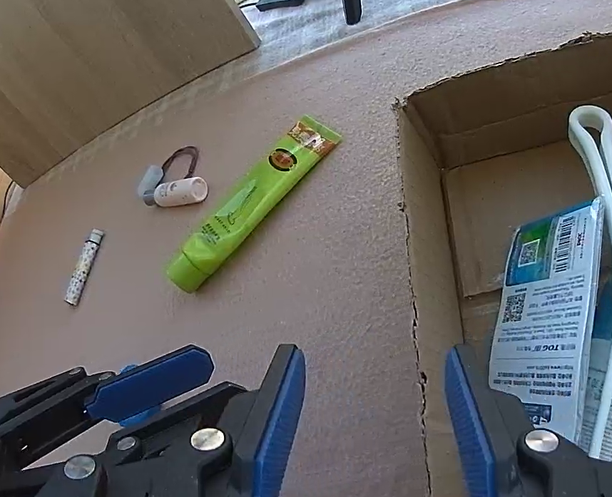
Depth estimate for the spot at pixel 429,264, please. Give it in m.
I'd say 0.182 m.
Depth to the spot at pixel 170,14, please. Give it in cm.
40.0 cm or so.
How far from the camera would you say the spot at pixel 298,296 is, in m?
Around 0.268 m.
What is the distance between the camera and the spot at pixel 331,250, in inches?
10.6 in or so.
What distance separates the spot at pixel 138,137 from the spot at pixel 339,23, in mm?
Approximately 265 mm.
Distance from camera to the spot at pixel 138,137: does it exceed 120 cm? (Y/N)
N
